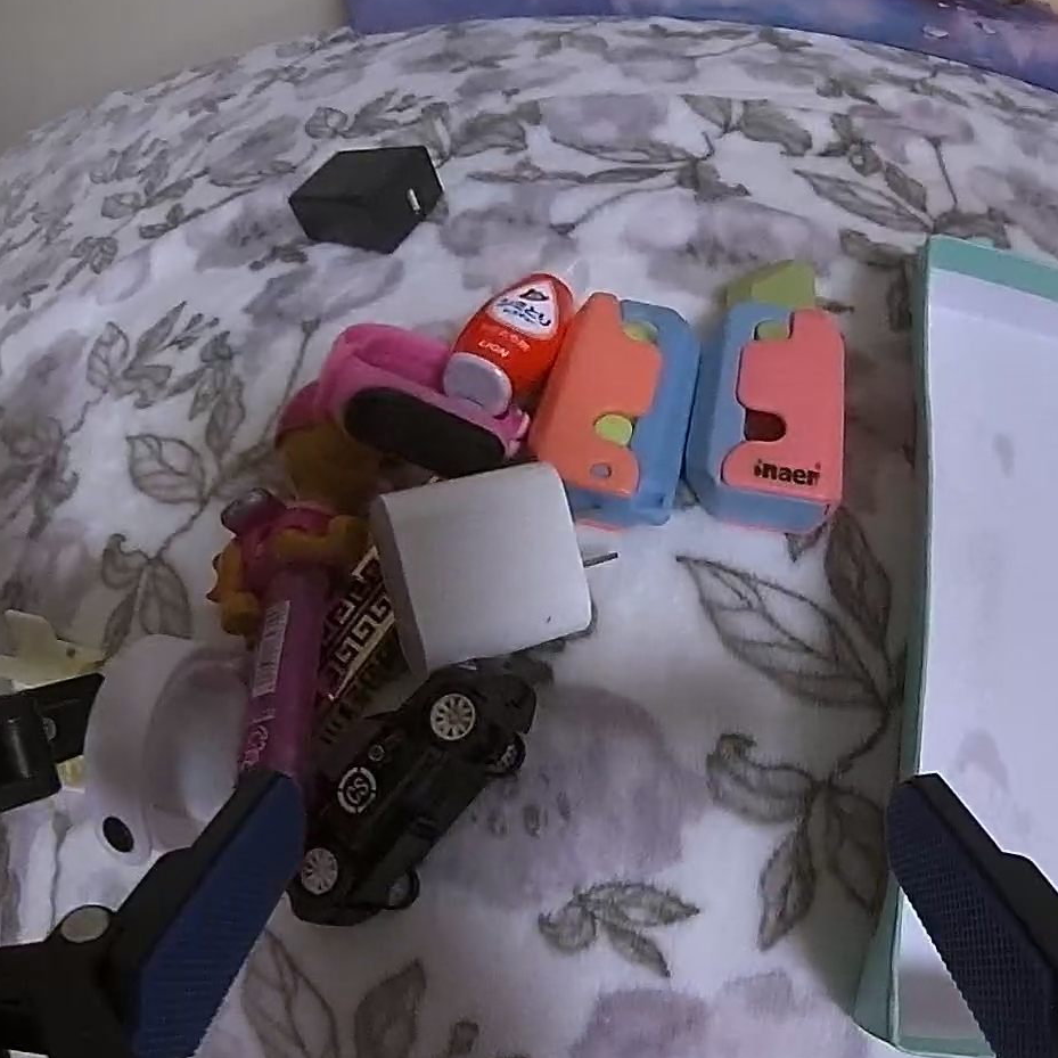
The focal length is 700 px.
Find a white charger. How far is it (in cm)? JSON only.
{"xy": [484, 572], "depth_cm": 15.3}
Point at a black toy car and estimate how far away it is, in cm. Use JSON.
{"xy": [408, 772], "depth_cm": 13.8}
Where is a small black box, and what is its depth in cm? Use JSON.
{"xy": [363, 196], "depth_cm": 23.1}
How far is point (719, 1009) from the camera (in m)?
0.14
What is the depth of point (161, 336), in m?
0.25
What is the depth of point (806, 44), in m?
0.32
